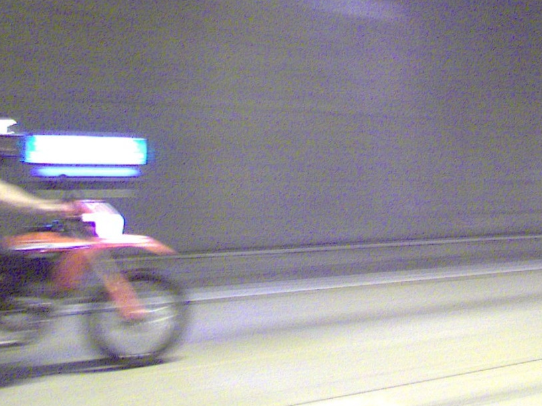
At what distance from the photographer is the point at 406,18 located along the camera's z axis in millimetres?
9765

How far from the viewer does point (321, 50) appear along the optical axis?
9.43 meters

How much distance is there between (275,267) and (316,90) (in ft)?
8.61

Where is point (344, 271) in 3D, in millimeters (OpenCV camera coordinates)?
(962, 869, 8622)

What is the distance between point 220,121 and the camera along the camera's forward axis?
9038 mm

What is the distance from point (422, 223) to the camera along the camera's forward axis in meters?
10.3

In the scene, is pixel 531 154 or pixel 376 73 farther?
pixel 531 154

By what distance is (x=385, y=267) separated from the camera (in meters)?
8.72

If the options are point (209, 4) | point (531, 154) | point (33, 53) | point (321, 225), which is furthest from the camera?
point (531, 154)

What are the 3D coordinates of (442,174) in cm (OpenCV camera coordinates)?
(275, -43, 1030)

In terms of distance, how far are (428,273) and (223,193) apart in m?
2.95

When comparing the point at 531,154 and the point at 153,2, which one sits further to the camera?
the point at 531,154

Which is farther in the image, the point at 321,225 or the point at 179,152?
the point at 321,225

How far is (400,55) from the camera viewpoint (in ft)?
32.4

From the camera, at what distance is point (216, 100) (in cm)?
907

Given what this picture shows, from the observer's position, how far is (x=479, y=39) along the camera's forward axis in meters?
10.3

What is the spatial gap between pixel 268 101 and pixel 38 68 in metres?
2.79

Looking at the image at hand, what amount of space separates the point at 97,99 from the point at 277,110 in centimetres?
227

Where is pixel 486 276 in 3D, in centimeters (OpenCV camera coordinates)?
(271, 92, 800)

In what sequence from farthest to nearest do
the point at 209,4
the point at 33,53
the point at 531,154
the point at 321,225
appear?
the point at 531,154, the point at 321,225, the point at 209,4, the point at 33,53

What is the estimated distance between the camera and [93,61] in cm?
847

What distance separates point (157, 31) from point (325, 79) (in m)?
2.37

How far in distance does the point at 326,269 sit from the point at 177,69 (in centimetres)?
314
